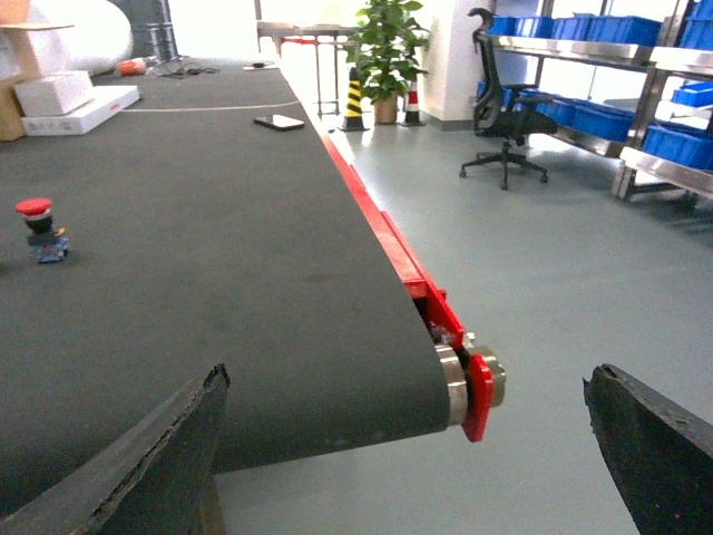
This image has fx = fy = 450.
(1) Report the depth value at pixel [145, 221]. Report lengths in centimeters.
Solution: 71.0 centimeters
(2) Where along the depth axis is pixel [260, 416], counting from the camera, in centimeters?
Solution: 39.1 centimeters
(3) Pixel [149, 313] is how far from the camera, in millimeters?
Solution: 492 millimeters
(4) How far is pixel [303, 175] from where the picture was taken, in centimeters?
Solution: 91.0 centimeters
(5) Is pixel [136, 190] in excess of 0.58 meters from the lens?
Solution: Yes
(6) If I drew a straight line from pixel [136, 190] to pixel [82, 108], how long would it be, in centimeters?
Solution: 62.5 centimeters
